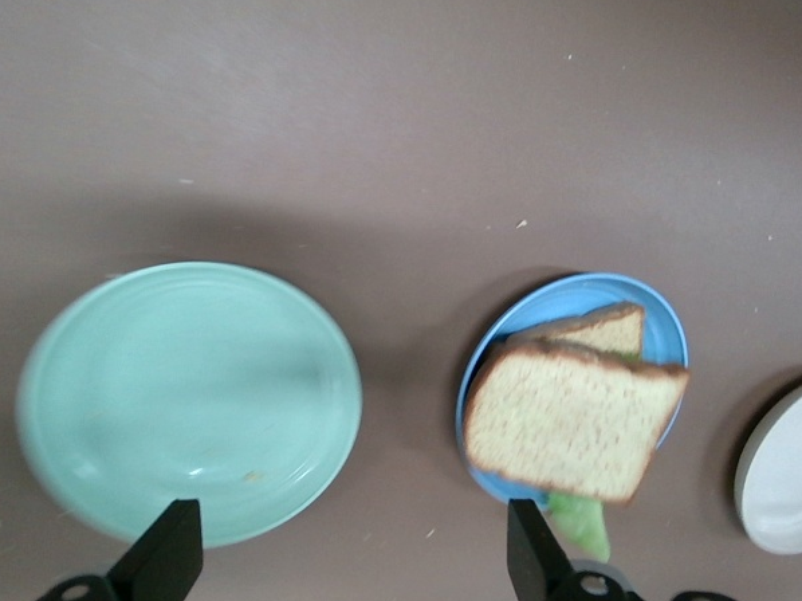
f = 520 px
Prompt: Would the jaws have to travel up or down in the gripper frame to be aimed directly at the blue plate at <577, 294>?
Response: Up.

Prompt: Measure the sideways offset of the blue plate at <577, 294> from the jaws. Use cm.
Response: Right 15.3 centimetres.

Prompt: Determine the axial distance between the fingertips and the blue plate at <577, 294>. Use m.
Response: 0.235 metres.

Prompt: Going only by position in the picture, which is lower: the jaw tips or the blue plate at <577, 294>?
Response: The jaw tips.

